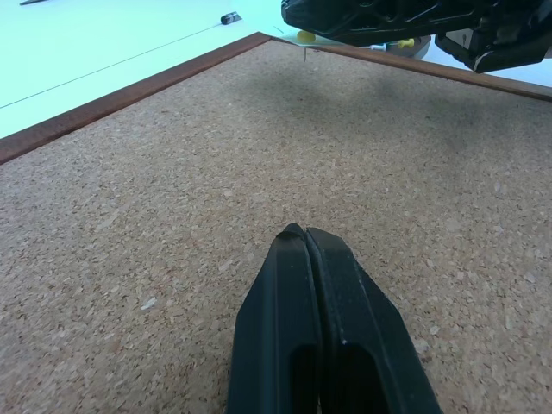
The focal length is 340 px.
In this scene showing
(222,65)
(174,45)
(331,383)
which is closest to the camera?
(331,383)

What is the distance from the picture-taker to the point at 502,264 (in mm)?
110

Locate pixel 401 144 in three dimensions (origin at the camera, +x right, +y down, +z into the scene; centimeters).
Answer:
(6.0, -3.1, 16.1)

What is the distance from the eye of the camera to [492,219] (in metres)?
0.12

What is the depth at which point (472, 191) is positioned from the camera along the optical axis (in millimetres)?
137

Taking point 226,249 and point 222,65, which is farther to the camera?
point 222,65

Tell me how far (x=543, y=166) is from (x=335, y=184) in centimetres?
9.6

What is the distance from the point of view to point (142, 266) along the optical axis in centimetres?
10.7

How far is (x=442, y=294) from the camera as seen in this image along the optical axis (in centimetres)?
10.2

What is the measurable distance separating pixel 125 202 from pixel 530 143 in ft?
0.61

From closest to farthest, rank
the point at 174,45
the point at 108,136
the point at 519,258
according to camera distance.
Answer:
the point at 519,258 → the point at 108,136 → the point at 174,45

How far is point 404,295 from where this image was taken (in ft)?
0.33

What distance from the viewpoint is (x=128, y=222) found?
121 mm

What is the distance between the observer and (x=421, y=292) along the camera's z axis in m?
0.10

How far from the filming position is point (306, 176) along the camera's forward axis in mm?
143

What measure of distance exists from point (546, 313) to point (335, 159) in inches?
3.59

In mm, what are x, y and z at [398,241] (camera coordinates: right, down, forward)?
(42, 11, 116)

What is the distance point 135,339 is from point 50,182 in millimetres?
86

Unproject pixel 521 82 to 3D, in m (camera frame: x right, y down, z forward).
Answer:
(0.155, -0.080, 0.211)

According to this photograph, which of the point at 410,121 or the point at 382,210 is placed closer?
the point at 382,210

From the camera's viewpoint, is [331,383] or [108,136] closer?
[331,383]

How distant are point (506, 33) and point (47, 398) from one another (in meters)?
0.18

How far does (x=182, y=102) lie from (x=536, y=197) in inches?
6.96
